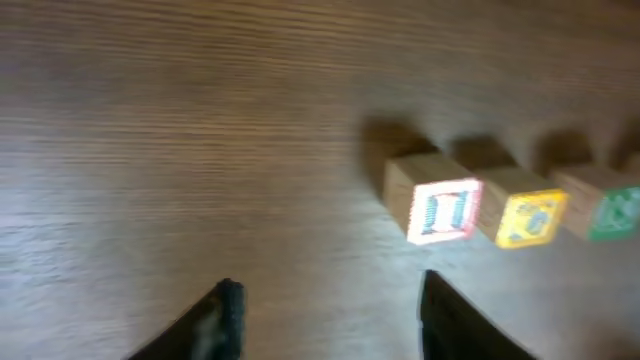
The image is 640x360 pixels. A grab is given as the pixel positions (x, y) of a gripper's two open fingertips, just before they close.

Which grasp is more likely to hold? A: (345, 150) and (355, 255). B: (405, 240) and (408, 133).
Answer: B

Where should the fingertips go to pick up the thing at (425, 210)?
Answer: [[367, 211], [472, 159]]

